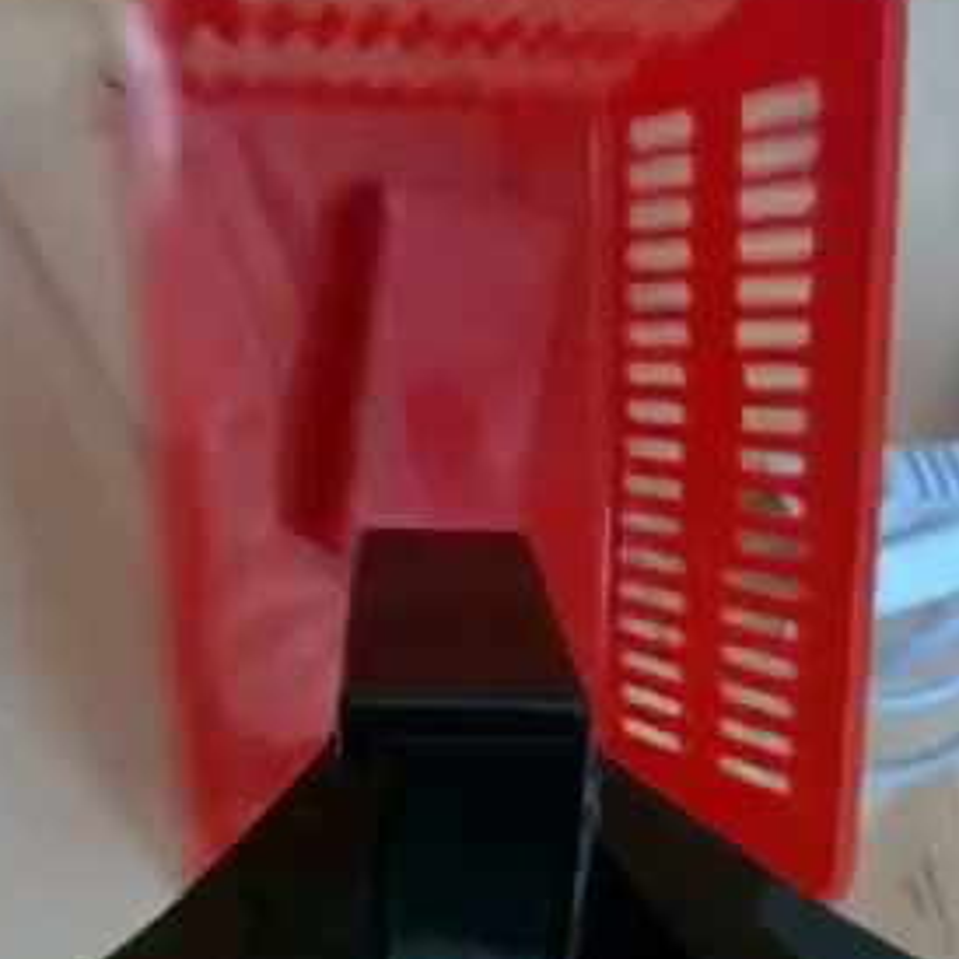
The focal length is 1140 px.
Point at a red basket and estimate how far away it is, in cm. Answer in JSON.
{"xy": [516, 162], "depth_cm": 20.4}
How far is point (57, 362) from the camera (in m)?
0.182
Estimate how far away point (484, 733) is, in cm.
8.5
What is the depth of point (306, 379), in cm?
19.7
